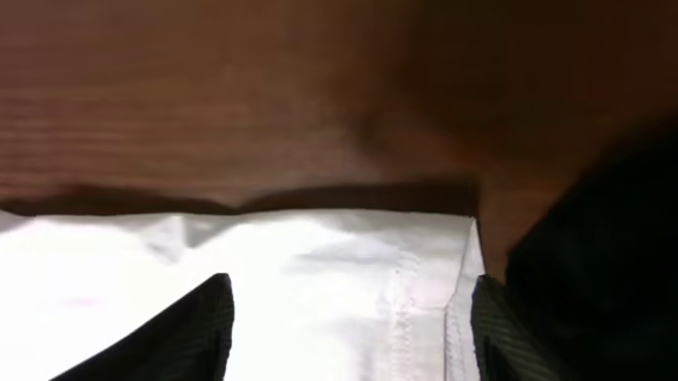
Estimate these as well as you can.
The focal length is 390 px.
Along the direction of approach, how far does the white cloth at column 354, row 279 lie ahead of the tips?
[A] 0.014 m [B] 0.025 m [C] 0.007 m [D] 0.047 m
[D] 0.047 m
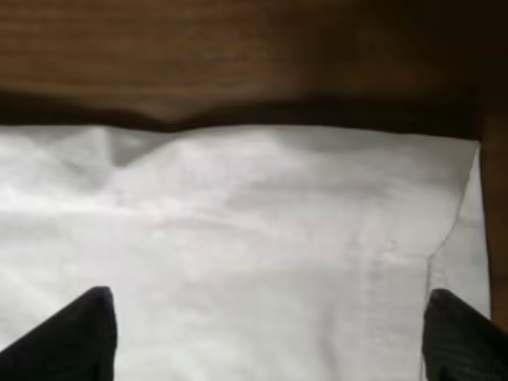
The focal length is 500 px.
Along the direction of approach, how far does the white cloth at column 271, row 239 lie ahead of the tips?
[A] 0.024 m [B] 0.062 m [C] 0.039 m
[B] 0.062 m
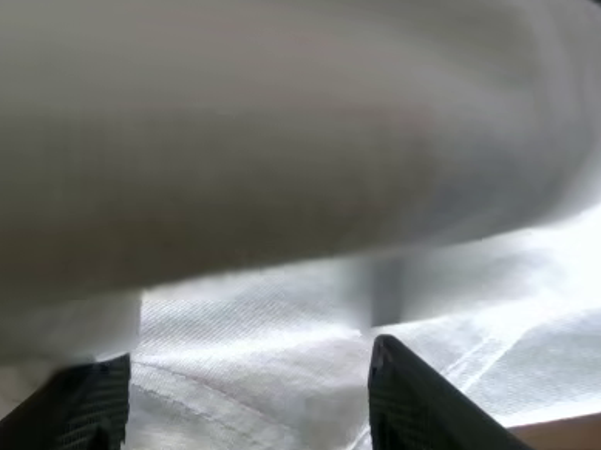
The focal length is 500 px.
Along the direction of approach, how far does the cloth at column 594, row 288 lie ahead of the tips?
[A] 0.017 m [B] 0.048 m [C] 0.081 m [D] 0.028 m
[D] 0.028 m
